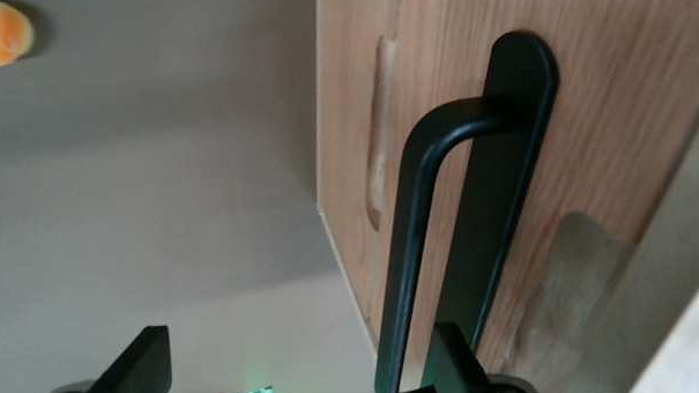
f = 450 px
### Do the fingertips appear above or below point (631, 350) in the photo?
The fingertips appear above point (631, 350) in the photo.

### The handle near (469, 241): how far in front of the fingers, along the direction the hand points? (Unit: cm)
0.8 cm in the pointing direction.

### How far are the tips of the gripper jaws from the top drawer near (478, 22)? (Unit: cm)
It's 11.9 cm.

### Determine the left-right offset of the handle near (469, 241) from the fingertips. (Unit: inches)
It's 2.5 in right.

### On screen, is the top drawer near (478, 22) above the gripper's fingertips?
Yes.

